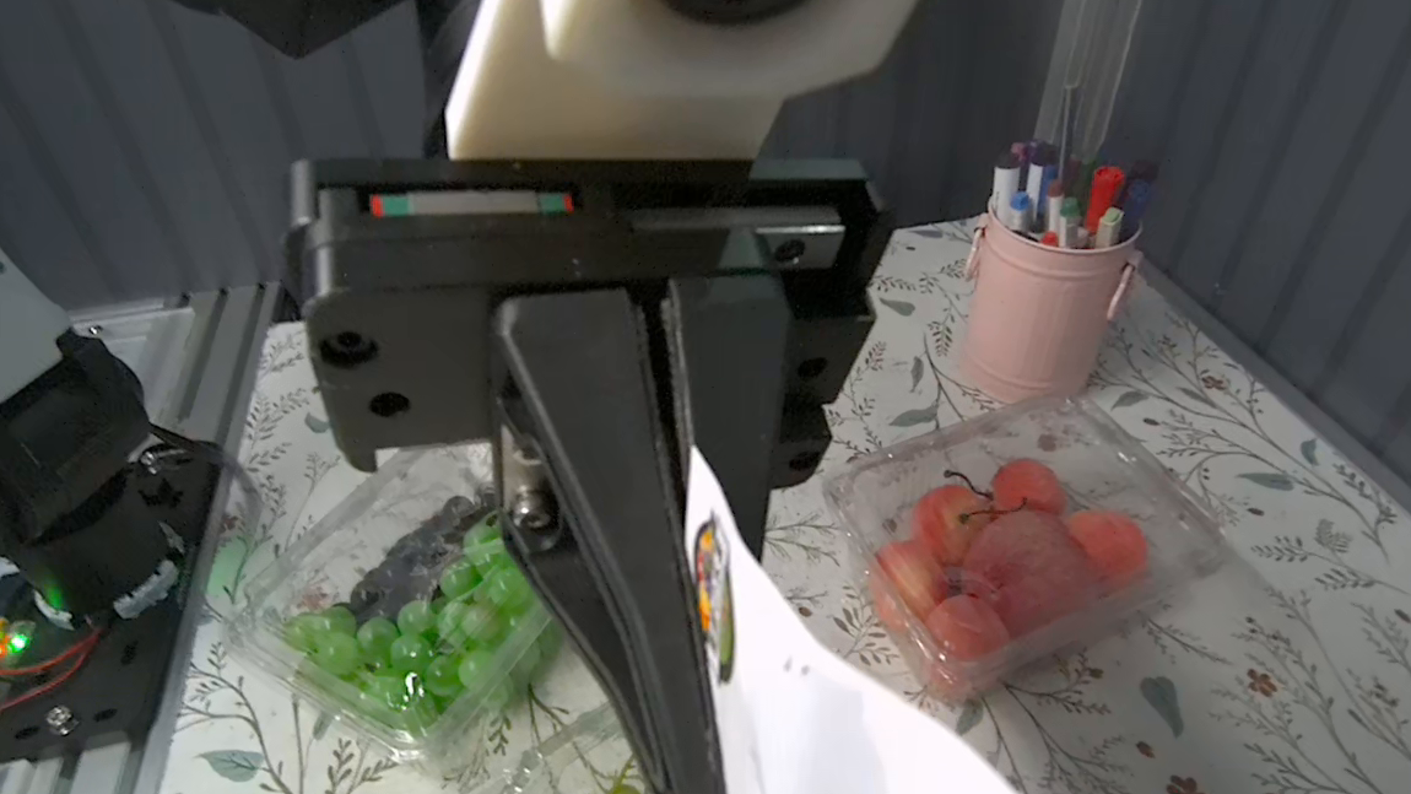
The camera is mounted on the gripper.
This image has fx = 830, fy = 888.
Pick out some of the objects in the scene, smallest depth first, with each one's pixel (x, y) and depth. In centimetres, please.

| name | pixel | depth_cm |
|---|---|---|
| red fruit | [963, 630] | 39.2 |
| clear plastic fruit container | [403, 612] | 40.0 |
| red fruit | [1030, 567] | 40.4 |
| red fruit | [907, 581] | 41.6 |
| clear plastic fruit container | [990, 545] | 41.8 |
| red fruit | [1114, 545] | 42.8 |
| red fruit | [947, 519] | 44.4 |
| red fruit | [1031, 484] | 46.0 |
| pink metal bucket | [1039, 316] | 53.0 |

